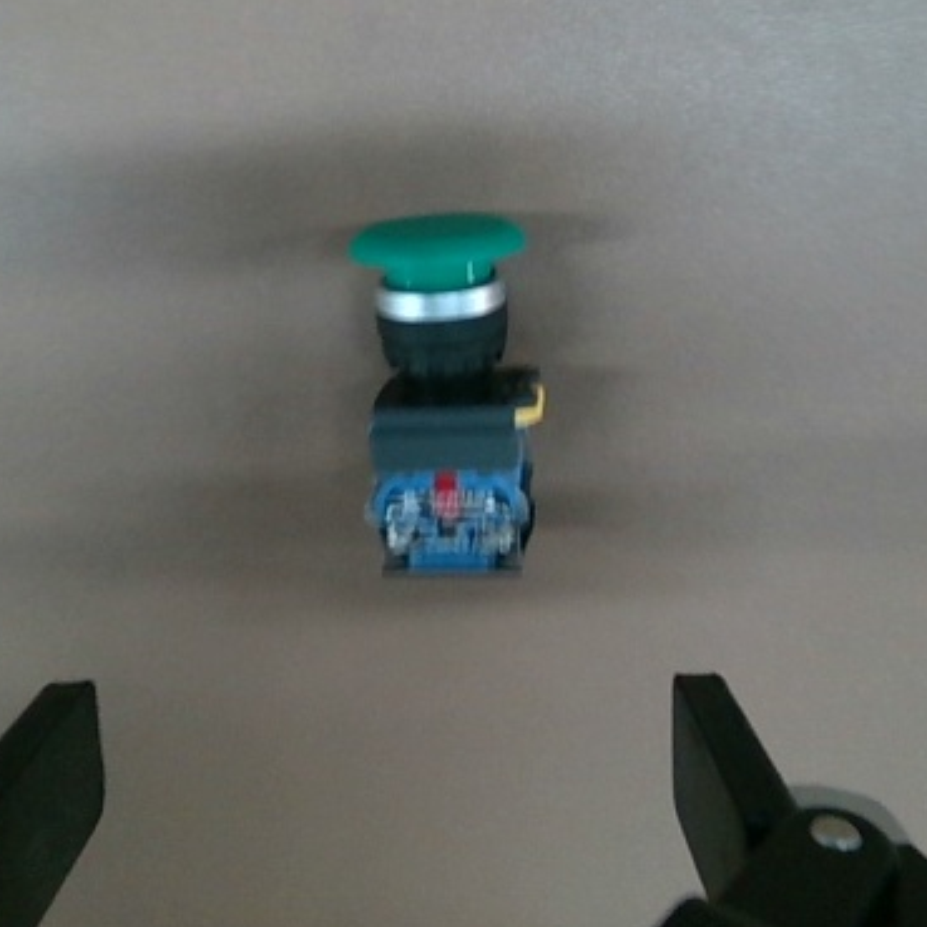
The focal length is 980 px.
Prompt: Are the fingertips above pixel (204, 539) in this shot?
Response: no

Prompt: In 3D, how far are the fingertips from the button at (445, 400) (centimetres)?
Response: 6.4

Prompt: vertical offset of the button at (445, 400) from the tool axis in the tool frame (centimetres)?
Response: up by 4.2

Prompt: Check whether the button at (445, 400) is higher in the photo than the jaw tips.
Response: yes

